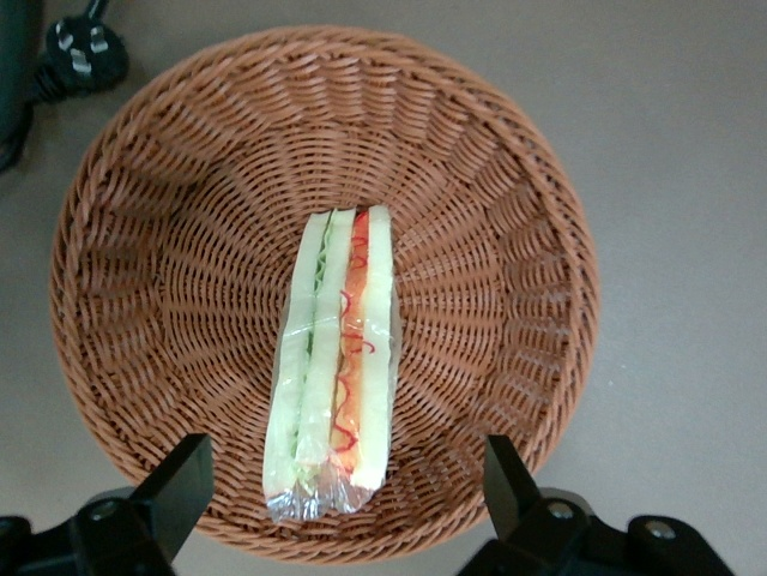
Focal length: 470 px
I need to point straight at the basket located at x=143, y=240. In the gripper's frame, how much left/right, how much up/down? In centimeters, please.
Left: 13.1 cm; up: 6.5 cm.
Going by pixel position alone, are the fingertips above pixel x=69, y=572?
Yes.
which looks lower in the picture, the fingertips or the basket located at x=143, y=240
The fingertips.
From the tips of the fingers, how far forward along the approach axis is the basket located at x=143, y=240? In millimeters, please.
About 122 mm.
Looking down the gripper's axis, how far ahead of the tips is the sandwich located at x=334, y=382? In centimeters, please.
About 3.7 cm.
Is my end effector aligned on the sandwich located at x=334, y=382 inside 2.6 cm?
Yes.
